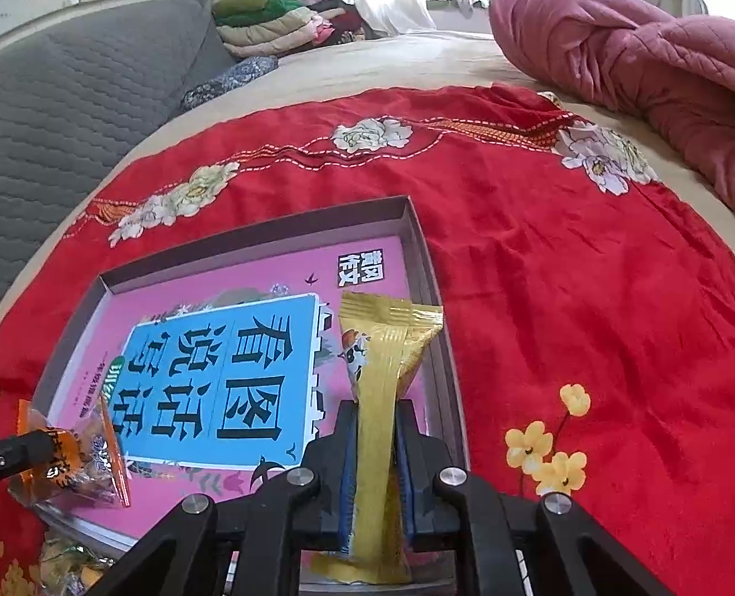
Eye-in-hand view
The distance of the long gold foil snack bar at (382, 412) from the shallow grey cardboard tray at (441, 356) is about 5.1 cm.
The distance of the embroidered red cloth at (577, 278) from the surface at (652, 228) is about 12.9 cm.
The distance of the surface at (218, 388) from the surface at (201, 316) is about 6.9 cm.
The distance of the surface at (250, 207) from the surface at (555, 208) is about 27.1 cm.
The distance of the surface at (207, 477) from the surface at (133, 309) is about 18.8 cm.
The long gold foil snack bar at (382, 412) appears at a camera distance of 10.3 cm.
